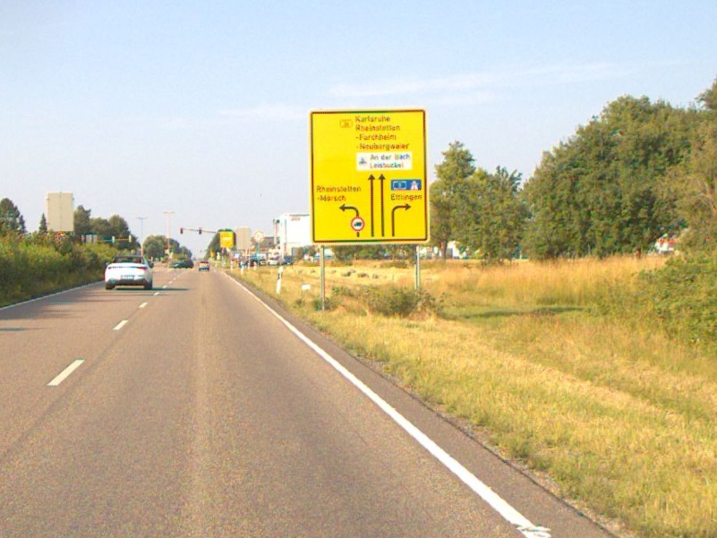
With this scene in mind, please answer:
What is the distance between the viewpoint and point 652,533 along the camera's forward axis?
8.37 metres

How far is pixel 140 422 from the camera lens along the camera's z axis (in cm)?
1292

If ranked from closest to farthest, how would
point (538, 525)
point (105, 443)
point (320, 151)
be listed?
point (538, 525) → point (105, 443) → point (320, 151)

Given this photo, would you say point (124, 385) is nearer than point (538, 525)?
No

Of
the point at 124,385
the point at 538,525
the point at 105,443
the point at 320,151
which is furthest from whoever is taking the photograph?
the point at 320,151

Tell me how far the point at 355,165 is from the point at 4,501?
1118 inches

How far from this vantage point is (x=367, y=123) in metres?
36.7

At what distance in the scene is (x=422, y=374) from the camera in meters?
19.1

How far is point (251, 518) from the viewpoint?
8342 millimetres

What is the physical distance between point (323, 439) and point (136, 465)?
6.42 ft

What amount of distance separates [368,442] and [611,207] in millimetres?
70746

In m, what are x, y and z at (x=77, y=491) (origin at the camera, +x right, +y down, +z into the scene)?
(-1.83, 1.38, 9.32)

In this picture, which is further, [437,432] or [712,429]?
[712,429]

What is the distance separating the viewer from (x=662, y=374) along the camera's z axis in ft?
66.7

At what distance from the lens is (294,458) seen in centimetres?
1081

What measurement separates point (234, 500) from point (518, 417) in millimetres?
5351

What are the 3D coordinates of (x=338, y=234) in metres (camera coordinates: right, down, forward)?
(-0.51, -0.82, 36.63)

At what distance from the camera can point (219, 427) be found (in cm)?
1268

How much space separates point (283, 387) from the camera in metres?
16.6

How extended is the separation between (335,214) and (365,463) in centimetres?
2606

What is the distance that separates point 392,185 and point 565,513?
2818cm

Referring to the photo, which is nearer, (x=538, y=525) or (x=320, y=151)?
(x=538, y=525)

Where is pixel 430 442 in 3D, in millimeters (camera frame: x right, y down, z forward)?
(583, 1359, 11979)
